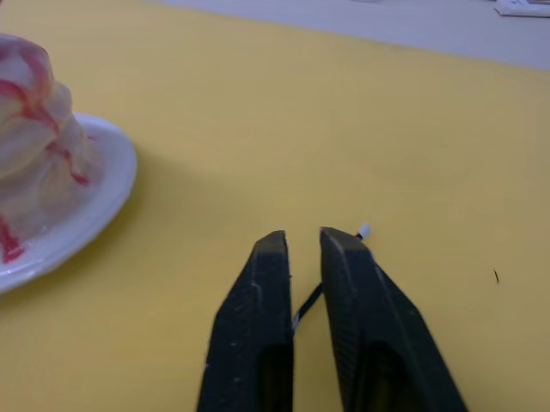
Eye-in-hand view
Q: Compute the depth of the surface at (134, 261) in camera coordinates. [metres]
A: Somewhere near 0.140 metres.
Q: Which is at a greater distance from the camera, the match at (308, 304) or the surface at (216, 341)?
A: My answer is the match at (308, 304).
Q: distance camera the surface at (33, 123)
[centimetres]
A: About 11.9 centimetres.
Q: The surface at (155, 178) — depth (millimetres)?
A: 174 millimetres from the camera.
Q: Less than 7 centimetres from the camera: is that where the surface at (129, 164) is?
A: no
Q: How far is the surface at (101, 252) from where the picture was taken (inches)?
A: Roughly 5.6 inches.
